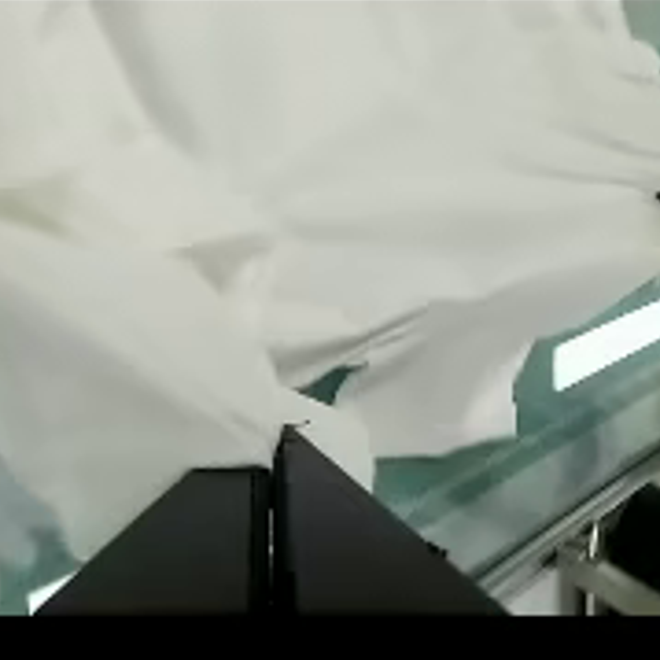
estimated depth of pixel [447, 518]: 55.5 cm
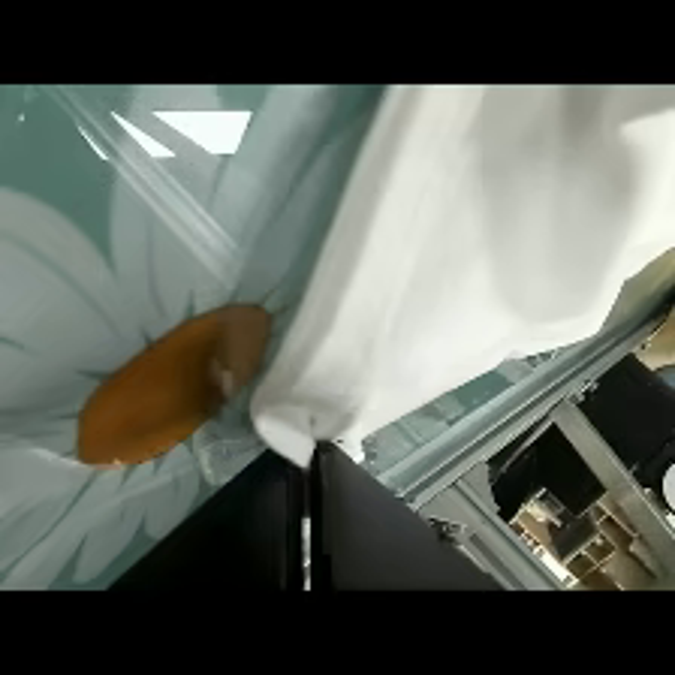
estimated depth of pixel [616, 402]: 60.2 cm
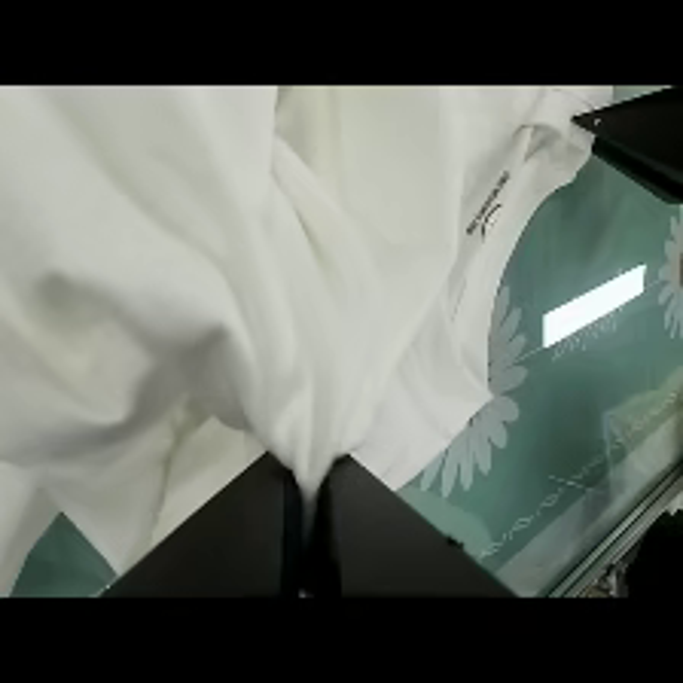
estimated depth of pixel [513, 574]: 46.8 cm
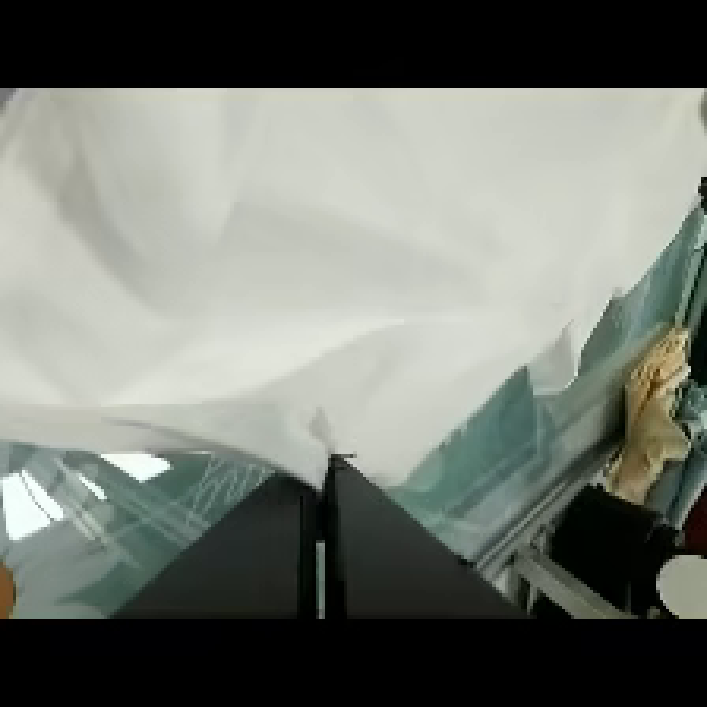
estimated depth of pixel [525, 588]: 65.8 cm
